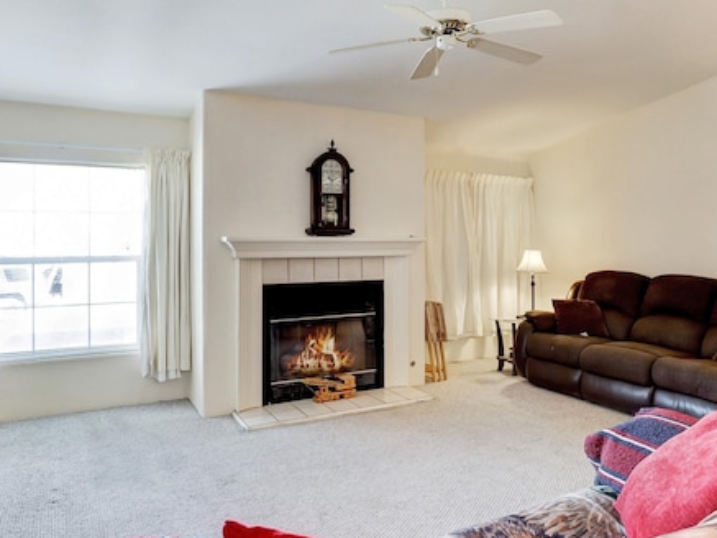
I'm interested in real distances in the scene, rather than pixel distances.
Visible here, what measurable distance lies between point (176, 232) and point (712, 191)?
4.67m

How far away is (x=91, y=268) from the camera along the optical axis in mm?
4706

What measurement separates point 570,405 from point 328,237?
2.43 metres

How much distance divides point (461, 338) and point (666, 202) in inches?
98.8

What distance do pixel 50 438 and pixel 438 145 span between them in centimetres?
435

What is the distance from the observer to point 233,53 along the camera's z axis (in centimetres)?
366

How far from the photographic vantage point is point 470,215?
6076mm

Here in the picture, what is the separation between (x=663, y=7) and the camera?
3.32 meters

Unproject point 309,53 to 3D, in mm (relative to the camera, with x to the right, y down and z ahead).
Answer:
(-326, -1454, 3711)

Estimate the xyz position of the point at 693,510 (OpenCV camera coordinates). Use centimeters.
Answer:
(76, 55, 125)

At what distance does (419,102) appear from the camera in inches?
186

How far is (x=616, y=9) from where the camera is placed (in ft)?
10.8

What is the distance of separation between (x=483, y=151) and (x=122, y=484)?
4.79 metres

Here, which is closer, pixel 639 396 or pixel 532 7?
pixel 532 7

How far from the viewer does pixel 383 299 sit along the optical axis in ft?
16.6

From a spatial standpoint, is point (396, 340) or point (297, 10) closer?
point (297, 10)

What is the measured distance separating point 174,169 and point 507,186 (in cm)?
365

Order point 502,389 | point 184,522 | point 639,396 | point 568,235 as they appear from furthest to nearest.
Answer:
point 568,235 → point 502,389 → point 639,396 → point 184,522

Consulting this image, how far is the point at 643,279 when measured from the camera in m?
5.06

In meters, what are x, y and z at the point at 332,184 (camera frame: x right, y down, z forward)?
(-0.22, -0.72, 4.74)

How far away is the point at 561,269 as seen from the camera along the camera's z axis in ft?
20.5

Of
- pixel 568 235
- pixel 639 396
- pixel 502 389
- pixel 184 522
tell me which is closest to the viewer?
pixel 184 522
